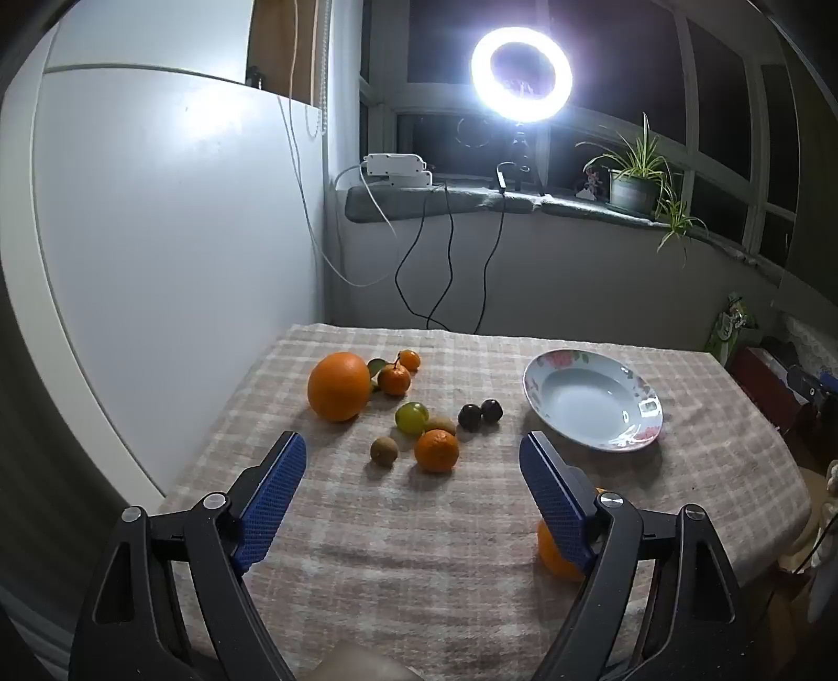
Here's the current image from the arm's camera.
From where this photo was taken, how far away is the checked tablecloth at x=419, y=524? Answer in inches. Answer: Looks like 9.1 in.
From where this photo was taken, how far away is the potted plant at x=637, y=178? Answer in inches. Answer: Looks like 23.2 in.
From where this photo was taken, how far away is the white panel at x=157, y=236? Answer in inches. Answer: Looks like 8.8 in.
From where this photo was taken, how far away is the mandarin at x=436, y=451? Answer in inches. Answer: Looks like 10.6 in.
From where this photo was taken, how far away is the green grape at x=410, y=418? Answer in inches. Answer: Looks like 12.4 in.
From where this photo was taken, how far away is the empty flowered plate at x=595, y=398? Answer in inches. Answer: Looks like 13.9 in.
